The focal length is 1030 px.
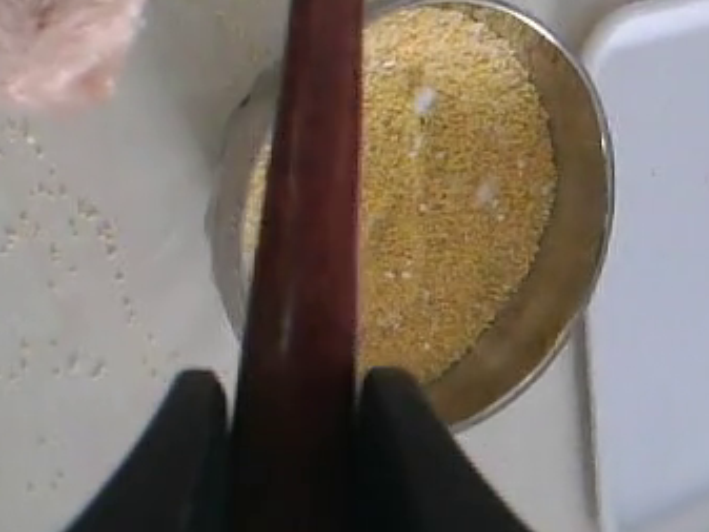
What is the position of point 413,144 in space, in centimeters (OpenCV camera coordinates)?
(1.9, -3.9, 33.4)

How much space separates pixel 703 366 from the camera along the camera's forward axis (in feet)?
1.62

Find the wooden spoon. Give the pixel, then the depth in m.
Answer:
(316, 108), 0.111 m

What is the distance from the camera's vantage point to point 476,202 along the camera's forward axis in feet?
1.15

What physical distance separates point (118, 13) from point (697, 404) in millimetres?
394

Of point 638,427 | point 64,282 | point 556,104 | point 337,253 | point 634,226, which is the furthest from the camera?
point 638,427

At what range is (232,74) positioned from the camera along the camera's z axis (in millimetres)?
333

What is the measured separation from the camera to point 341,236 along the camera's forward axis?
0.11 m

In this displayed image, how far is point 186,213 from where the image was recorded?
0.34 meters

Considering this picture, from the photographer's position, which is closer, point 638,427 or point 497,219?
point 497,219

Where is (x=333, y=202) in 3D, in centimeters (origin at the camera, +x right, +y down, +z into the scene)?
(-0.2, -0.7, 11.1)

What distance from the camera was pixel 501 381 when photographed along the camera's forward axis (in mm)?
346

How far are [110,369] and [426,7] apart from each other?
15.2 cm

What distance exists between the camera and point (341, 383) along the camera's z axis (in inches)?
4.33

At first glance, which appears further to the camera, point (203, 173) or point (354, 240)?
point (203, 173)

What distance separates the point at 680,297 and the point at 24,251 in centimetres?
29.4

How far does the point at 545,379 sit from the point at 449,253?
11.7 cm

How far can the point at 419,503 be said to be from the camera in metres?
0.09
